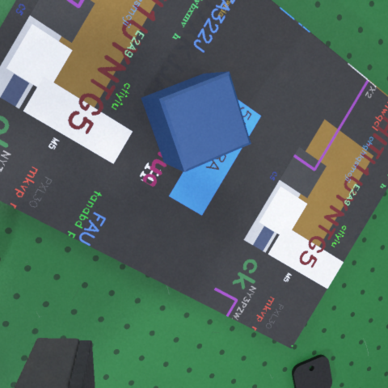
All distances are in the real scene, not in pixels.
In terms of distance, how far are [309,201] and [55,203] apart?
5.84 inches

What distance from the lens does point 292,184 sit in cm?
30.2

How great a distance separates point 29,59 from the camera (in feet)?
0.785

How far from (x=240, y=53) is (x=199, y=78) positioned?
0.035 m

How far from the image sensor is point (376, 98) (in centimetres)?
31.0

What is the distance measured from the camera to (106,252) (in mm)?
271

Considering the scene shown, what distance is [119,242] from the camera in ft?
0.893

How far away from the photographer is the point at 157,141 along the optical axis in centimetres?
26.6

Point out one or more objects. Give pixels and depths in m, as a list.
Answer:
- block (197,120): 0.236 m
- book (111,176): 0.264 m

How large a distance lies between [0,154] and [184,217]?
102 mm

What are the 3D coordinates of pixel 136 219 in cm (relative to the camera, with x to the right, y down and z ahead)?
(-3.1, 1.4, 27.3)

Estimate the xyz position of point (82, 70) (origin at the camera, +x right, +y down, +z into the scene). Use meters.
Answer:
(-0.055, -0.061, 0.249)

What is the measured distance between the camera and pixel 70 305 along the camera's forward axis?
0.282 m

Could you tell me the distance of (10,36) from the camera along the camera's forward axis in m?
0.235
